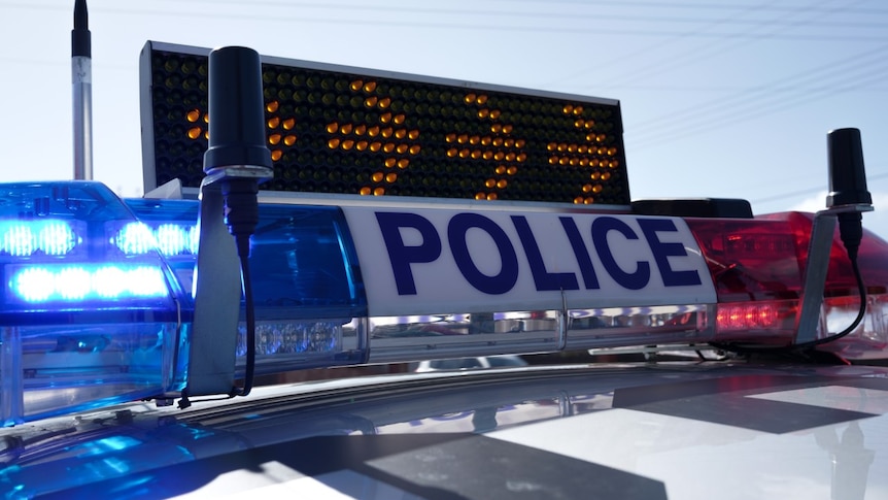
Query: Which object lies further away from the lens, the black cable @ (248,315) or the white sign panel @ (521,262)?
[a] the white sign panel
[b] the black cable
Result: [a] the white sign panel
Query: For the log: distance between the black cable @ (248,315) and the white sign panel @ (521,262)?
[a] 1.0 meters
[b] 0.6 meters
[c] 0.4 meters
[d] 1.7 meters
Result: [c] 0.4 meters
